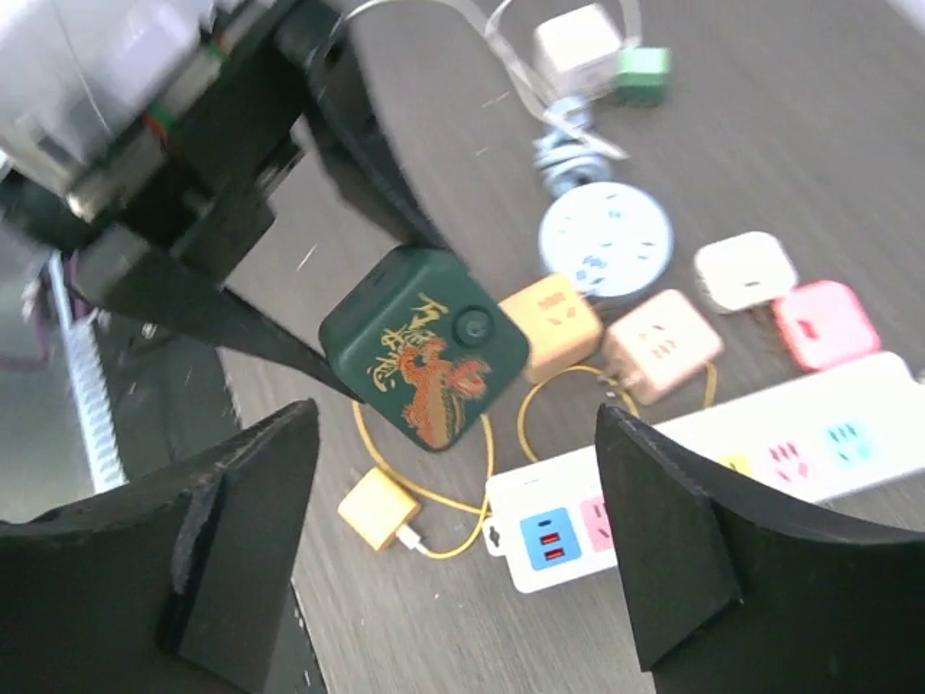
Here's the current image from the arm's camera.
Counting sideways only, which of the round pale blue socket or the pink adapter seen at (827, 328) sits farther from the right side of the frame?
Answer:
the round pale blue socket
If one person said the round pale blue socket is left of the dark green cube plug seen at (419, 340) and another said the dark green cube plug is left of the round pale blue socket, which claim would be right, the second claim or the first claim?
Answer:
the second claim
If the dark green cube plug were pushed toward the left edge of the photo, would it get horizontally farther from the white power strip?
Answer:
yes
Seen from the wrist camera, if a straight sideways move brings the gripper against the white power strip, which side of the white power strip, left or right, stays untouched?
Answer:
right
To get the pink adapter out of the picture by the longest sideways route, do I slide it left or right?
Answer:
left
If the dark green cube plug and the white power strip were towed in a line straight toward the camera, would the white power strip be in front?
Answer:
no
